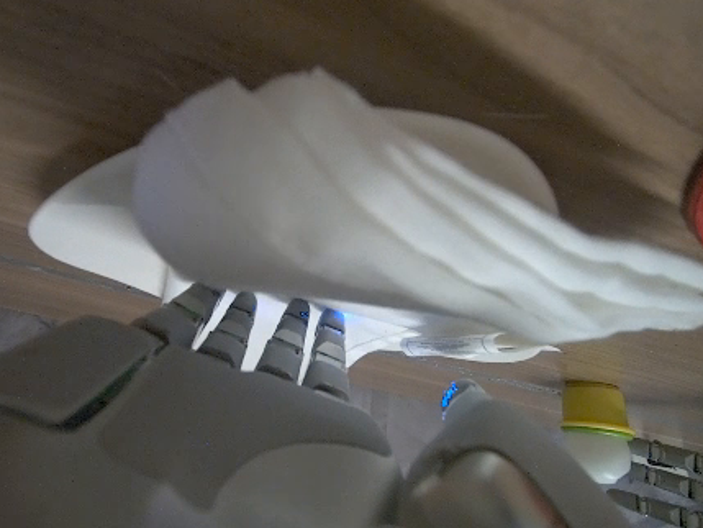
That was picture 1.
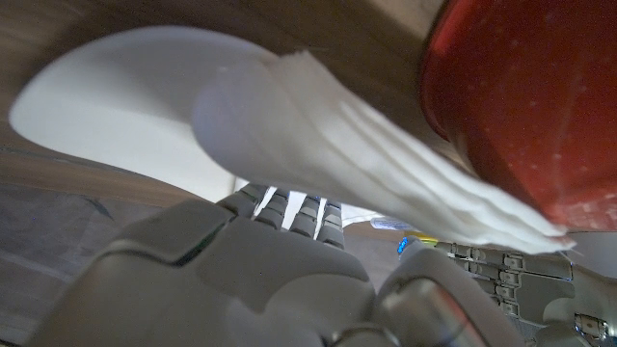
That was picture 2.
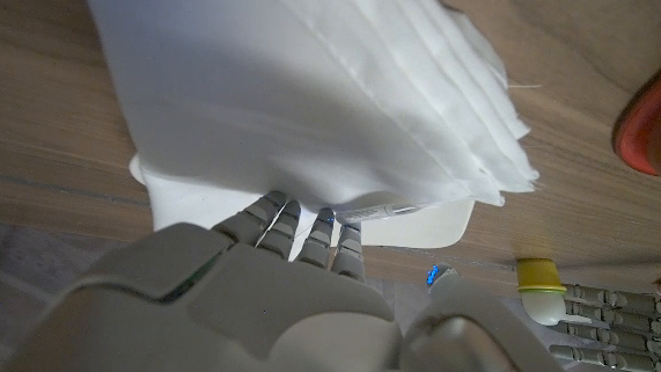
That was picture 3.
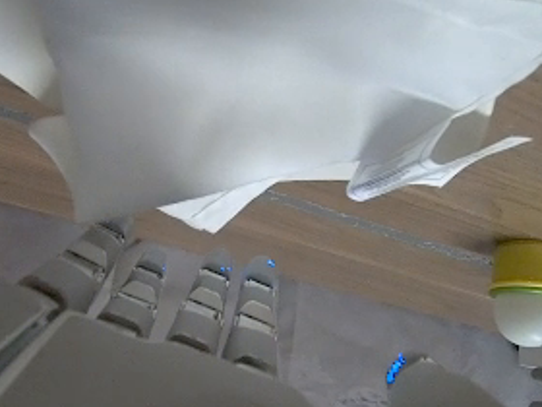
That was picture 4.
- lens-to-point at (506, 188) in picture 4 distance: 296 millimetres
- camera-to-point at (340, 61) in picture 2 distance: 91 millimetres
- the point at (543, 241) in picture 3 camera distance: 284 millimetres
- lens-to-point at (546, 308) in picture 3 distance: 321 millimetres
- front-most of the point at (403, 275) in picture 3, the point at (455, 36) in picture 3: The point at (455, 36) in picture 3
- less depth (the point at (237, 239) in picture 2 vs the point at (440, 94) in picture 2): The point at (237, 239) in picture 2
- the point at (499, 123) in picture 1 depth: 103 millimetres
